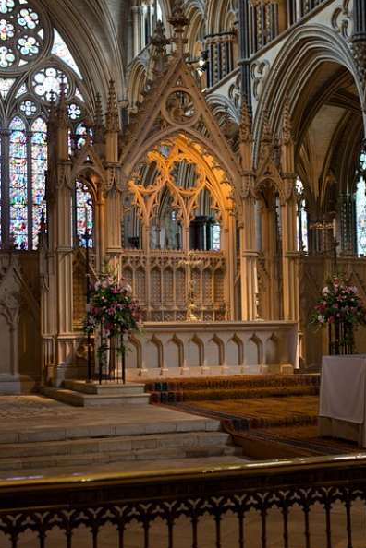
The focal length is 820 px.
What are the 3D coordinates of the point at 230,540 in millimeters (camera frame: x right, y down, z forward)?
(270, 1512, 4634)

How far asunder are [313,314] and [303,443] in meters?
5.90

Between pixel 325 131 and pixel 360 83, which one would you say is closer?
pixel 360 83

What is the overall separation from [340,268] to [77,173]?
15.5ft

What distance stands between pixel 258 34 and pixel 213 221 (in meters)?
4.57

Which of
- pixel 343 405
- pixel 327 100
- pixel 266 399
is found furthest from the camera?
pixel 327 100

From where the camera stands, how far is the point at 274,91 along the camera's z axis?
1934cm

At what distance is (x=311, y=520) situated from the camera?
16.7 feet

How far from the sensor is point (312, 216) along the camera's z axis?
25.2 metres

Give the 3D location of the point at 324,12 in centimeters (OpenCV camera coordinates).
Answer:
(293, -541, 1720)

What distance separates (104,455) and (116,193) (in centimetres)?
538

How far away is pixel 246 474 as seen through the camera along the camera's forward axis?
149 inches

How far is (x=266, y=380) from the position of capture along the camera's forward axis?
1098 cm

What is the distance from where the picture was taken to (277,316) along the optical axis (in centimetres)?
1329

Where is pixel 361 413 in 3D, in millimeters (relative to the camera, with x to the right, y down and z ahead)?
(1454, 1138, 6671)

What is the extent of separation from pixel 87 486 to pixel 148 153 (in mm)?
9047

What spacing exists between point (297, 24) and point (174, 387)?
34.3 feet

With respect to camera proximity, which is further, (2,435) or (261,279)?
(261,279)

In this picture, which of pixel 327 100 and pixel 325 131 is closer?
pixel 327 100

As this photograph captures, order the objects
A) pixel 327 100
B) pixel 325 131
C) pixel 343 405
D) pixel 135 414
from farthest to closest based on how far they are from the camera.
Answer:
pixel 325 131
pixel 327 100
pixel 135 414
pixel 343 405

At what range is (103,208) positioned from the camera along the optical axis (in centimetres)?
1198

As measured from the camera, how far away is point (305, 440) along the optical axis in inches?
274

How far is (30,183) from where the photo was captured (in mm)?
25345
